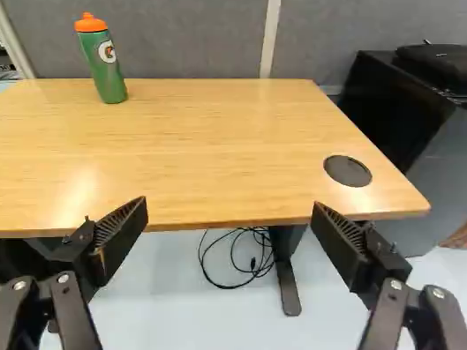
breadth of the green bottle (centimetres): 7
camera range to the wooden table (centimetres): 53
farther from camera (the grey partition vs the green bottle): grey partition
